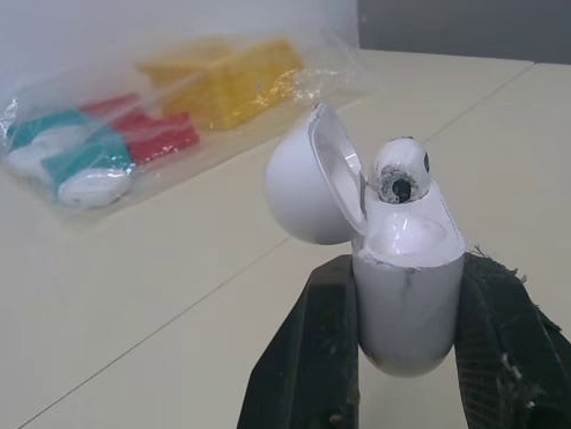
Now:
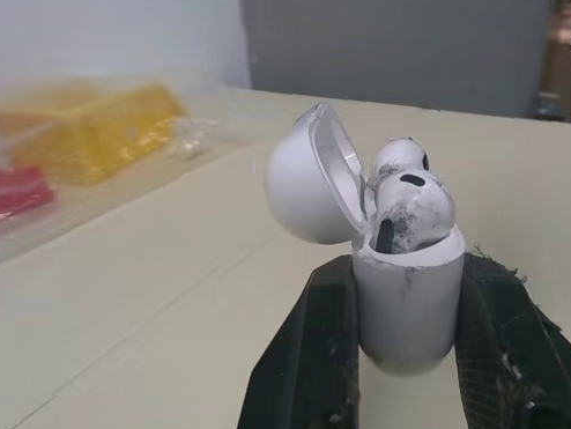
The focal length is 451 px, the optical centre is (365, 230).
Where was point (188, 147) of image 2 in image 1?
[311, 96]
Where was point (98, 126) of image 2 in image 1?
[237, 75]
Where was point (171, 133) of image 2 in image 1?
[296, 83]
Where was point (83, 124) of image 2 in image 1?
[225, 73]
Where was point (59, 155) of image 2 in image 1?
[205, 101]
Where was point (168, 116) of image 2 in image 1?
[293, 68]
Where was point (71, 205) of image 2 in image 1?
[215, 145]
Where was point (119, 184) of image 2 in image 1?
[253, 128]
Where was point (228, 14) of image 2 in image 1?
out of view
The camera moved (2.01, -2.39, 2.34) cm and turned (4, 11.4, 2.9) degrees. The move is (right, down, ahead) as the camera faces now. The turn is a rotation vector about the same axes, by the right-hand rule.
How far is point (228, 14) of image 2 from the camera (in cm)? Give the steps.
In image 1: out of view, so can't triangulate
Depth ≈ 79.2 cm
